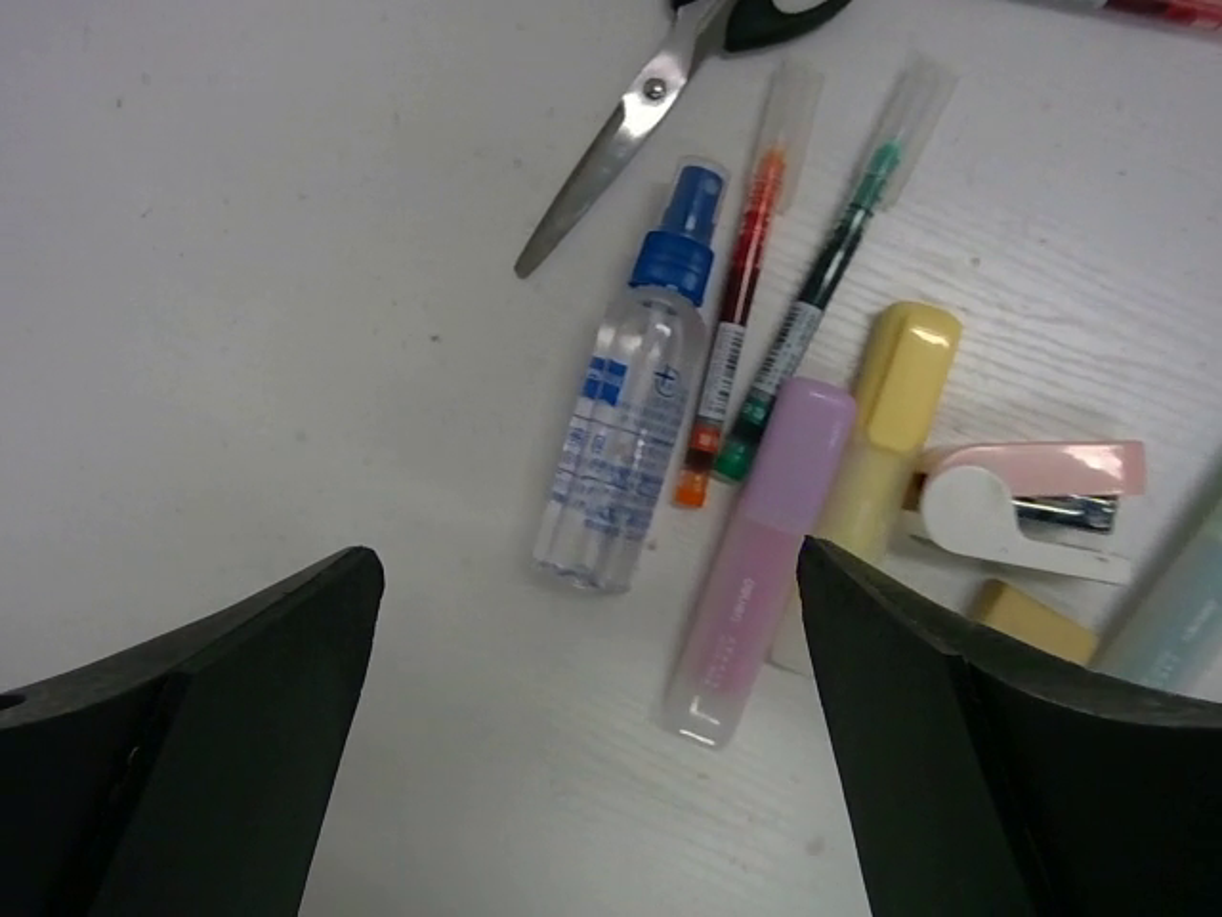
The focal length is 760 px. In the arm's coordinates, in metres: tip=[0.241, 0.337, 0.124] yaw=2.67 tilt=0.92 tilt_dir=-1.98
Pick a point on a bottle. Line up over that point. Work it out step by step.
Bottle: pixel (621, 438)
Going straight down, the gripper lands at: (619, 539)
Error right in the image ≈ 0.002 m
Error up in the image ≈ 0.030 m
Image right, in the arm's axes = (cos(yaw), sin(yaw)) = (cos(2.67), sin(2.67)) = (-0.891, 0.454)
Image up, in the arm's axes = (-sin(yaw), cos(yaw)) = (-0.454, -0.891)
Move = error right * image right + error up * image up = 0.002 * (-0.891, 0.454) + 0.030 * (-0.454, -0.891) = (-0.015, -0.026) m
Target = tip + move = (0.241, 0.337) + (-0.015, -0.026) = (0.226, 0.311) m
Length of the move = sqrt((-0.015)^2 + (-0.026)^2) = 0.030 m
Lined up before the move (within 0.02 m)? 0.030 >= 0.02, so no
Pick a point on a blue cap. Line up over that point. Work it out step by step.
Blue cap: pixel (676, 256)
Going straight down, the gripper lands at: (619, 539)
Error right in the image ≈ 0.019 m
Error up in the image ≈ 0.082 m
Image right, in the arm's axes = (cos(yaw), sin(yaw)) = (cos(2.67), sin(2.67)) = (-0.891, 0.454)
Image up, in the arm's axes = (-sin(yaw), cos(yaw)) = (-0.454, -0.891)
Move = error right * image right + error up * image up = 0.019 * (-0.891, 0.454) + 0.082 * (-0.454, -0.891) = (-0.054, -0.064) m
Target = tip + move = (0.241, 0.337) + (-0.054, -0.064) = (0.187, 0.273) m
Length of the move = sqrt((-0.054)^2 + (-0.064)^2) = 0.084 m
Lined up before the move (within 0.02 m)? 0.084 >= 0.02, so no
